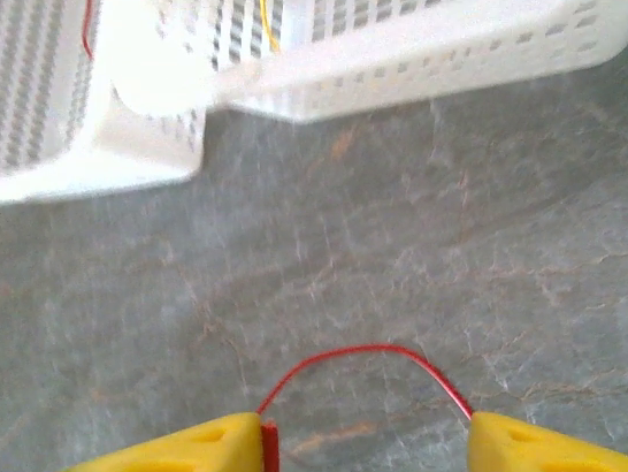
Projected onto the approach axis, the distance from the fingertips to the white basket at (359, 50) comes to 10 cm.
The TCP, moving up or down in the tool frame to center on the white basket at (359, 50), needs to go 7 cm up.
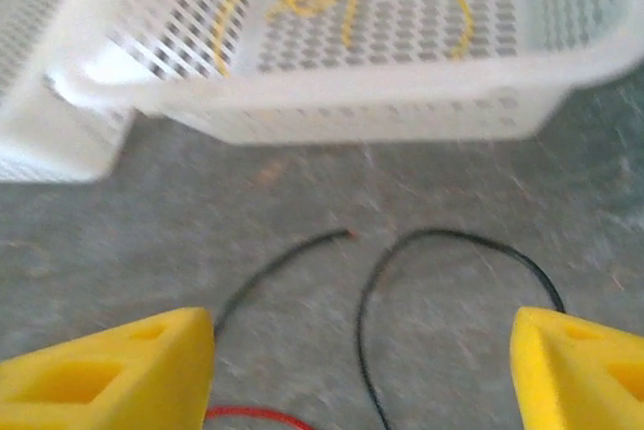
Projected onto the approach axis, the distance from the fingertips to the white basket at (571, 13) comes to 17 cm.
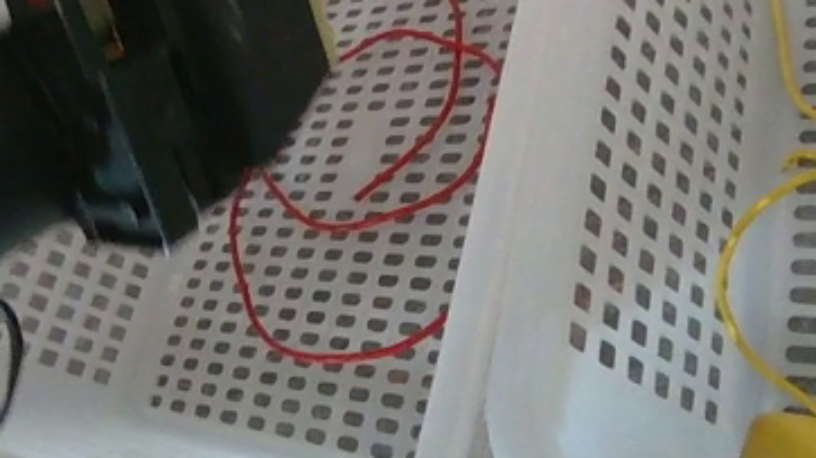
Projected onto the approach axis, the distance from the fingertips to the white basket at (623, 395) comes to 11 cm.
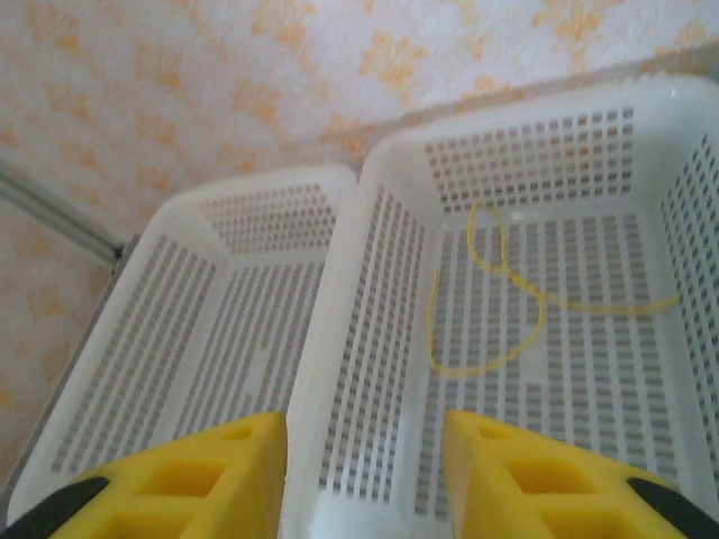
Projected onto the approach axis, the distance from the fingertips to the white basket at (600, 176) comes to 30 cm.
